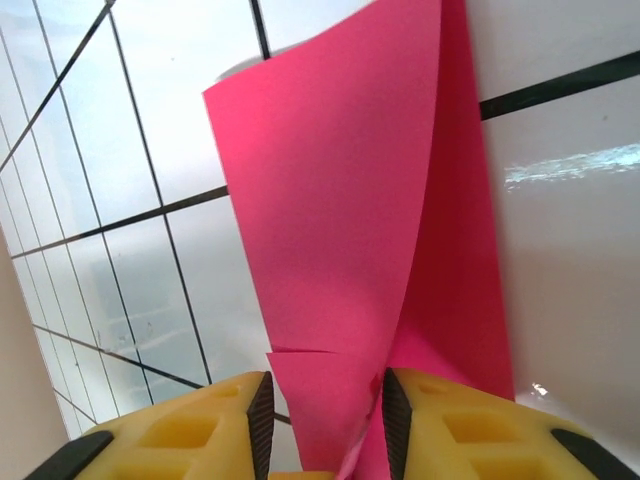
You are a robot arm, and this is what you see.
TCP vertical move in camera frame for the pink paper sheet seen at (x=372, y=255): Up.
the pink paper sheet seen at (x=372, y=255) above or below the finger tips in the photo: Above.
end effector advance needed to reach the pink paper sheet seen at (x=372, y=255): 3 cm.
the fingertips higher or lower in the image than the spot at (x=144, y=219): Lower.
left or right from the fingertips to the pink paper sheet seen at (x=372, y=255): Right.
